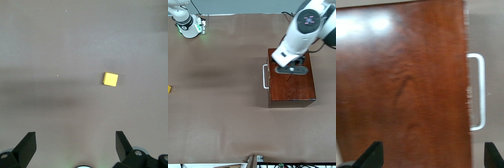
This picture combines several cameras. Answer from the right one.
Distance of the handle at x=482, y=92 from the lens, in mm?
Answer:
495 mm.
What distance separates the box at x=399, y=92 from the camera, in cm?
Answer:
30.2 cm.
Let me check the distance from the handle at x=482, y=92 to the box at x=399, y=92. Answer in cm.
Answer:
29.3 cm.
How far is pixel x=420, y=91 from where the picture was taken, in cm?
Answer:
29.6 cm.
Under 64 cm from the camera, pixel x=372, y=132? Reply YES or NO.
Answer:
YES.
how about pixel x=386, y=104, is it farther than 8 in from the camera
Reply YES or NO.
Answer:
YES.
